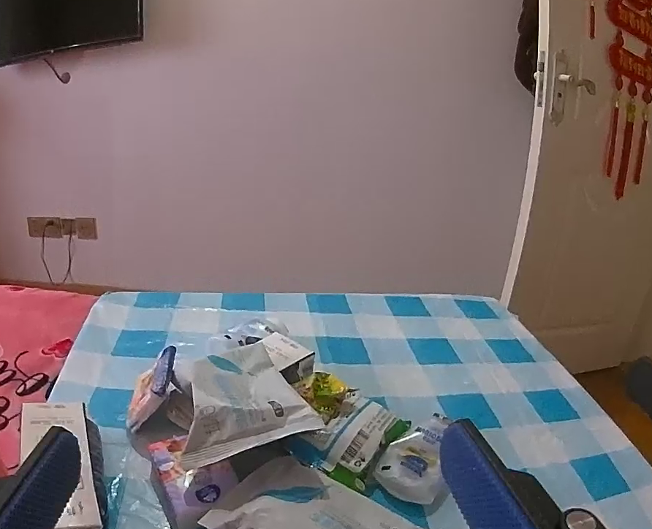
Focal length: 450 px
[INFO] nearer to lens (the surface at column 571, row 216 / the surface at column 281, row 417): surface at column 281, row 417
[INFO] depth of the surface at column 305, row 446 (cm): 31
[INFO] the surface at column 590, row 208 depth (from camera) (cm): 123
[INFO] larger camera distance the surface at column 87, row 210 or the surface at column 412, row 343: surface at column 87, row 210
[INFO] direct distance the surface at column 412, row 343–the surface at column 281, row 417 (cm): 27
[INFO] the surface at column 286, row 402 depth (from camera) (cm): 28
